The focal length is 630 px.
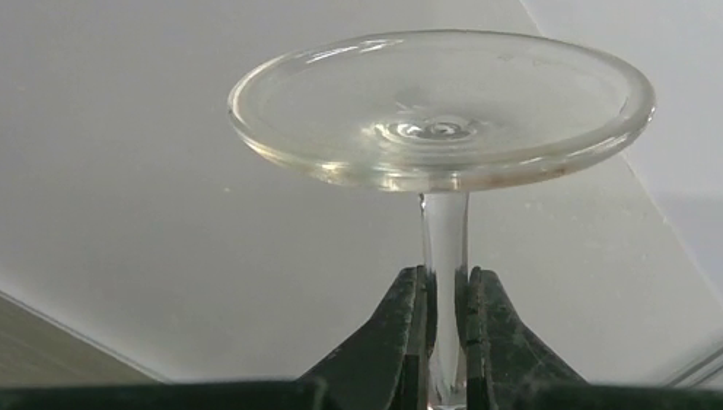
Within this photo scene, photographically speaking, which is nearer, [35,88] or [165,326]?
[35,88]

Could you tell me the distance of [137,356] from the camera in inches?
30.12

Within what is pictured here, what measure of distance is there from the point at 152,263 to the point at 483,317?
0.647 m

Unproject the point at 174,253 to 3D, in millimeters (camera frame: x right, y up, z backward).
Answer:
(-196, -51, -705)

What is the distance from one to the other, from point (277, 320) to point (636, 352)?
53.0cm

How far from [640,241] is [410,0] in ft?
1.446

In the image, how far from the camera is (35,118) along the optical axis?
614 mm

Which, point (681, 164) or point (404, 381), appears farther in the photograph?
point (681, 164)

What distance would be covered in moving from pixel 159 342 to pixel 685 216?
669mm

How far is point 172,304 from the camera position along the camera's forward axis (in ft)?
2.424

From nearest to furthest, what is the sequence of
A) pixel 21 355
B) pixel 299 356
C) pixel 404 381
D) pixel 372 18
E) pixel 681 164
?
pixel 404 381 → pixel 372 18 → pixel 21 355 → pixel 681 164 → pixel 299 356

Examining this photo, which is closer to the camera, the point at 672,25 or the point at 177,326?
the point at 672,25

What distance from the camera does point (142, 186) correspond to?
661mm

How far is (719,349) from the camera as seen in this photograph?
0.920 meters

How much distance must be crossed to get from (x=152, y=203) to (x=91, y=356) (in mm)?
187

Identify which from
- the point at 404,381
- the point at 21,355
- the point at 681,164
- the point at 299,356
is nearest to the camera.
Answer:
the point at 404,381

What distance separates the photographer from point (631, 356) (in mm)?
898

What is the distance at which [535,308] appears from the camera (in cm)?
81.9

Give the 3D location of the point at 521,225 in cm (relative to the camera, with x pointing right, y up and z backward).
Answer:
(19.4, -2.5, -74.4)

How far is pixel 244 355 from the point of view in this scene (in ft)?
2.605

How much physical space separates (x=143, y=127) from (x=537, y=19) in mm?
396

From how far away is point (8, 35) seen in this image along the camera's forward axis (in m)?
0.574

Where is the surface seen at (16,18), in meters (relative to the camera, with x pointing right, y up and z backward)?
(-0.282, 0.155, -0.568)
